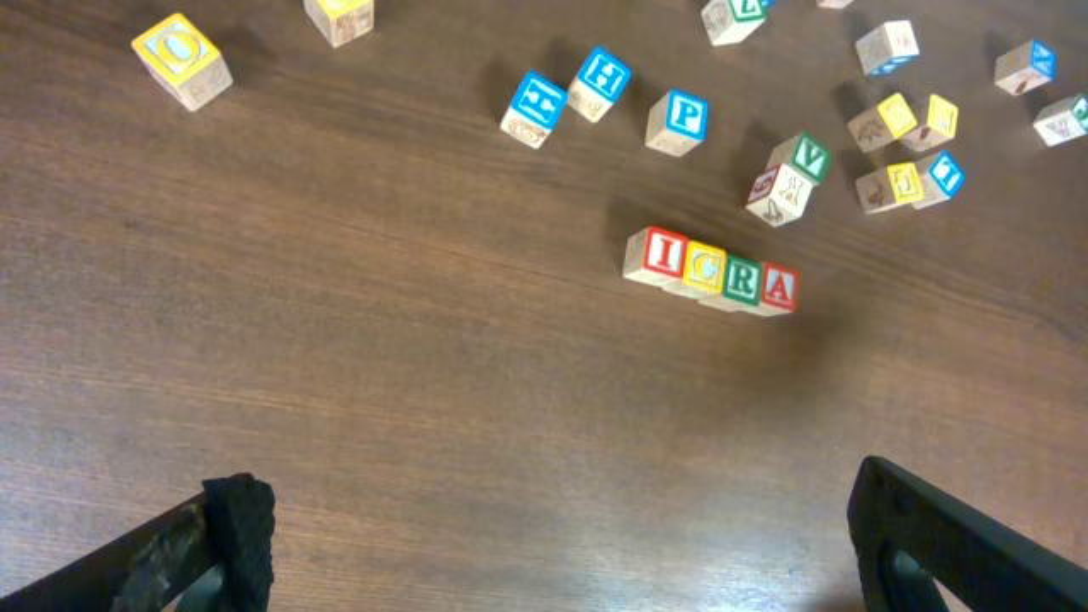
### Give your best guess for how wide the cube at (602, 79) is. Measure in inches.
1.2

### Which one is closer to the lens, the block at (182, 60) or the cube at (602, 79), in this image?
block

